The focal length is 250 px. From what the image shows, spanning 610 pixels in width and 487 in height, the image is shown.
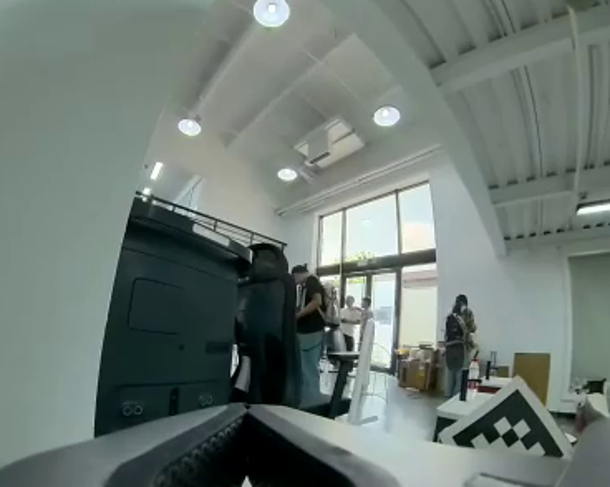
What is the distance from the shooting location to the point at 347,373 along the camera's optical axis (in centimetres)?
99.4

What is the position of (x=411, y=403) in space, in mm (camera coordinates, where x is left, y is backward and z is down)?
(-1562, -2982, 2102)

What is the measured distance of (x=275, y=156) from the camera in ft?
21.349

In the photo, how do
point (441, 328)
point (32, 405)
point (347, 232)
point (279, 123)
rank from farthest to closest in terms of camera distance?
point (347, 232) → point (279, 123) → point (441, 328) → point (32, 405)

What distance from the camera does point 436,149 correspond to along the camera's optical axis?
477.3cm

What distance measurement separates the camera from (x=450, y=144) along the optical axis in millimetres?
1968

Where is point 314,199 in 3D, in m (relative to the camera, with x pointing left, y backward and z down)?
(-0.254, -6.798, -1.173)

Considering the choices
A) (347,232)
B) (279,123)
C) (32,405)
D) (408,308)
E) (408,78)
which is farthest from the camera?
(347,232)

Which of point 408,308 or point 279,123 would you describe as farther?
point 279,123

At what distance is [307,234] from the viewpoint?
710.3cm

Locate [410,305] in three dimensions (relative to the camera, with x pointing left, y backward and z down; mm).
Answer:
(-2107, -4825, 1167)

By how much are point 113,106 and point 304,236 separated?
701.2 centimetres

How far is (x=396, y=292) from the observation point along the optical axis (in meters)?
5.090

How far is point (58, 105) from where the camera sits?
104mm

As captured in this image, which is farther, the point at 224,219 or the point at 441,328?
the point at 224,219

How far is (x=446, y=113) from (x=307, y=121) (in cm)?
423.8

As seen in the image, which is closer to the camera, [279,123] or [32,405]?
[32,405]

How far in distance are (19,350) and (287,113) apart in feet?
19.376

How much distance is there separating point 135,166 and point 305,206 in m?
7.032

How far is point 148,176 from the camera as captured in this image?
4965mm

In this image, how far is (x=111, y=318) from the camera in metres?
0.410

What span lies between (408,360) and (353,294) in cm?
215.8

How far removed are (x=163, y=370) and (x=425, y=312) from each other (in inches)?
195.73
